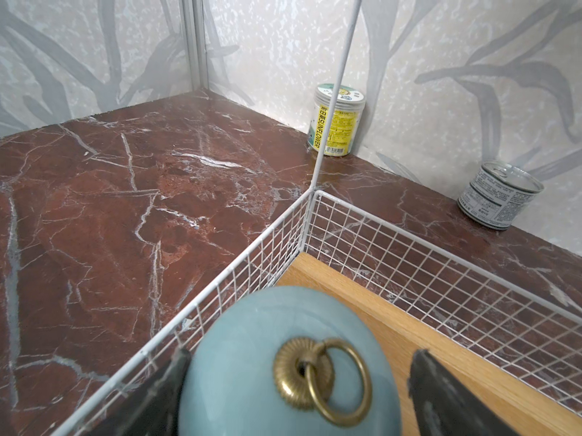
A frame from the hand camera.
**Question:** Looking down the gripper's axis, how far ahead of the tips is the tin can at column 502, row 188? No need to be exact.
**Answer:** About 9 in

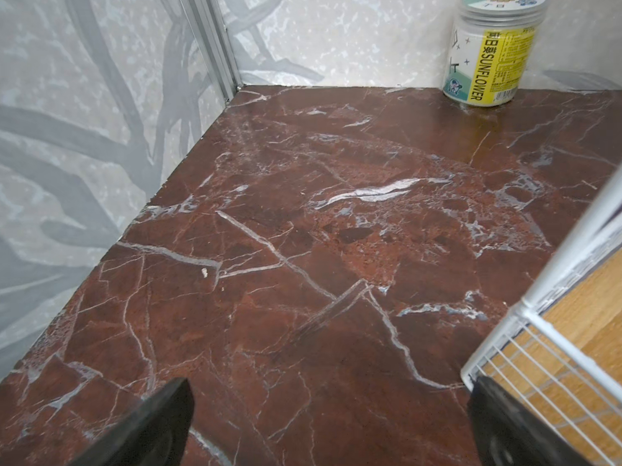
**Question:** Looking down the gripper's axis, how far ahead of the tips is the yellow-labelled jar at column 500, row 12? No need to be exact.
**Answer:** About 10 in

